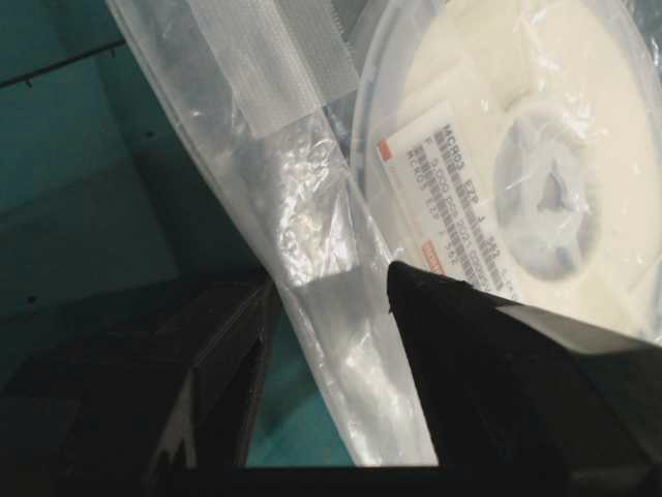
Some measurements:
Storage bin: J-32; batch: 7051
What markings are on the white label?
It has printed black text and barcodes, with small orange-red marks.
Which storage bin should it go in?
It should go in storage bin J-32.
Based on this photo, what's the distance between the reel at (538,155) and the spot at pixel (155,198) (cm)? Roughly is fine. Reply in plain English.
Around 13 centimeters.
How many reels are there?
One reel.
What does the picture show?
A wrist or gripper camera view shows black gripper fingers near a clear plastic bag holding a pale reel with a white label, over a teal surface.
